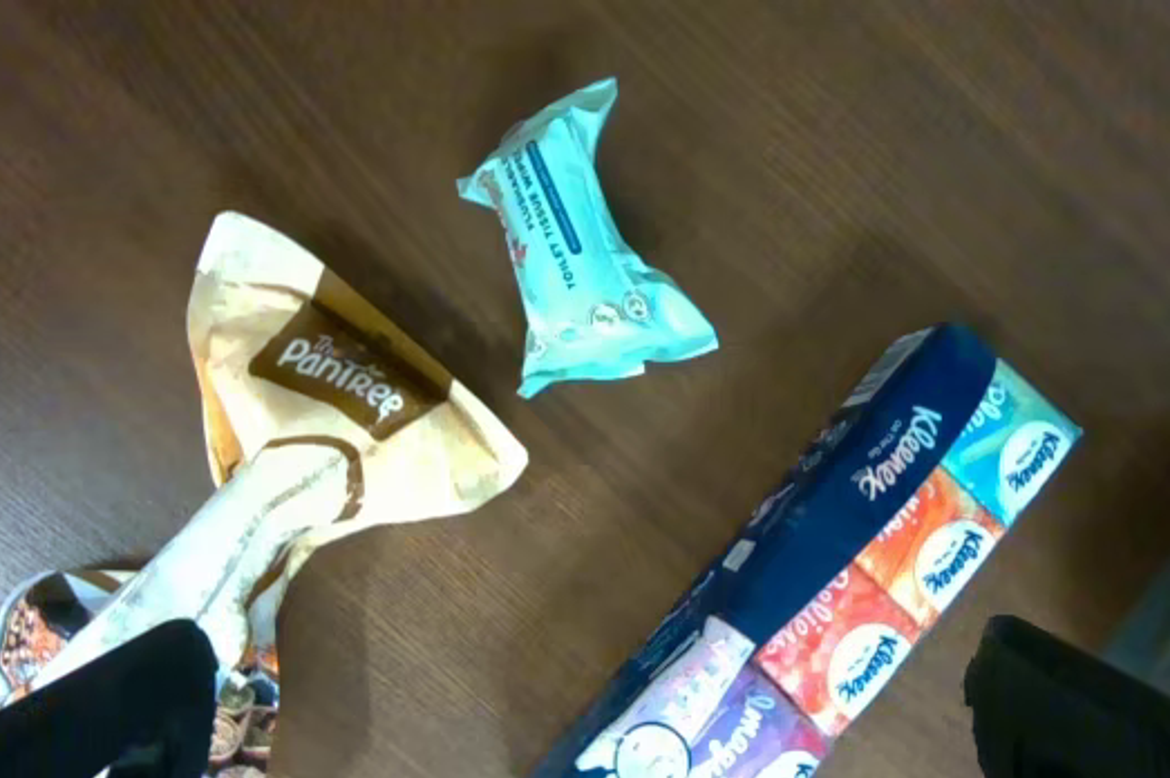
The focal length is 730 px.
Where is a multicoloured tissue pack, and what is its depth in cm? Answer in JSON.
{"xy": [777, 649], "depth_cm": 26.7}
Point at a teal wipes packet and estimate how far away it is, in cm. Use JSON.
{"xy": [611, 316], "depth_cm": 28.4}
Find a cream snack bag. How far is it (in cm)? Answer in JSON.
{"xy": [359, 446], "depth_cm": 27.1}
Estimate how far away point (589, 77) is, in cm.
34.3
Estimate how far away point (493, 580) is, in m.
0.31
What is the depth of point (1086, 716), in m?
0.07
